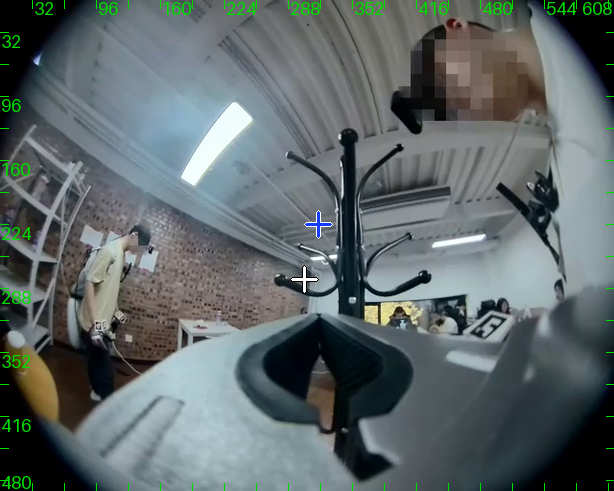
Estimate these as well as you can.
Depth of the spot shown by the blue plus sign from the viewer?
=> Roughly 2.61 m.
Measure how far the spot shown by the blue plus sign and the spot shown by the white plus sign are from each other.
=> Roughly 2.40 m.
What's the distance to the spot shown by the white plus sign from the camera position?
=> Roughly 4.47 m.
